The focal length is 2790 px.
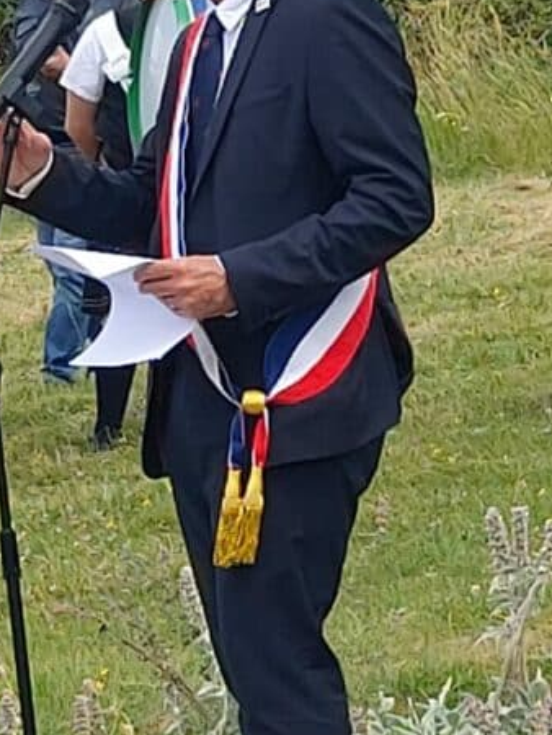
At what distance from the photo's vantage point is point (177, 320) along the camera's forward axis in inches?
178

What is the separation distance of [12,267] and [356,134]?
1140 centimetres

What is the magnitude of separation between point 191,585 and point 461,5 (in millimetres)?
14149

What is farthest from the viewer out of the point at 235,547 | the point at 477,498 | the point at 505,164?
the point at 505,164

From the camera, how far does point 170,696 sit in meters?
6.23

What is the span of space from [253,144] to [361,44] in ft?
0.79

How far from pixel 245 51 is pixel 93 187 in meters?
0.43

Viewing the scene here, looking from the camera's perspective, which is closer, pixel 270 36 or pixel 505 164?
pixel 270 36

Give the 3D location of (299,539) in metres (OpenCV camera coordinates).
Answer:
(0.04, 0.28, 4.57)

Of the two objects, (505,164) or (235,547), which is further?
(505,164)

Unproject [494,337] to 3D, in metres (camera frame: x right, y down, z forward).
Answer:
(0.96, -0.13, 12.35)

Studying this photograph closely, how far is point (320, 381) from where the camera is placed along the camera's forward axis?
15.0 feet

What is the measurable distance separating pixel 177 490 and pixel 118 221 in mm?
491

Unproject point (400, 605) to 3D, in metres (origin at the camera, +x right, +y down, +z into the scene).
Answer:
(0.35, 0.66, 7.72)

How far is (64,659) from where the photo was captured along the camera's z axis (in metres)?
7.20

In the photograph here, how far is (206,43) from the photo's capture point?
15.5ft

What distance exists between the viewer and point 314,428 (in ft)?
14.9

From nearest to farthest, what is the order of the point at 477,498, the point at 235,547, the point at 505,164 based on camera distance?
1. the point at 235,547
2. the point at 477,498
3. the point at 505,164

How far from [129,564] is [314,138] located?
2656 millimetres

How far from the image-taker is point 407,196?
447 centimetres

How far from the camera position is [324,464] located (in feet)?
15.1

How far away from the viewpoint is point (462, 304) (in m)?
13.3
